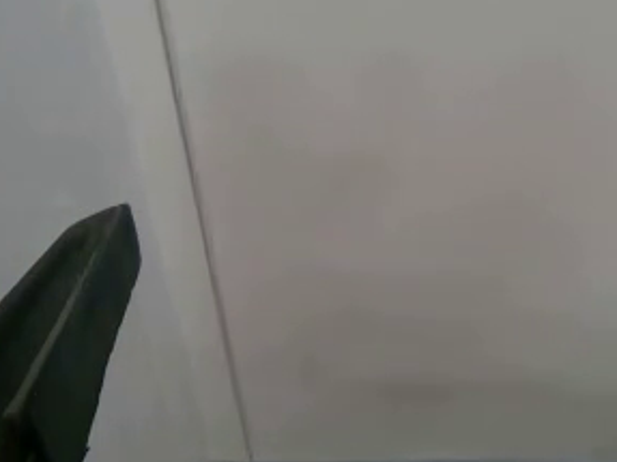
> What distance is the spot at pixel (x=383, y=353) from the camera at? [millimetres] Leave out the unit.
591
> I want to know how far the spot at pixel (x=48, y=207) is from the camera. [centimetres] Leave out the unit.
35.8
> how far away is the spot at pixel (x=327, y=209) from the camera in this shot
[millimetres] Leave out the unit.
492
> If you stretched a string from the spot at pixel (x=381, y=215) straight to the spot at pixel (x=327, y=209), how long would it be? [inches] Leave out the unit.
1.5
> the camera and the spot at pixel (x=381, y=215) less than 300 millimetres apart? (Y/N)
N
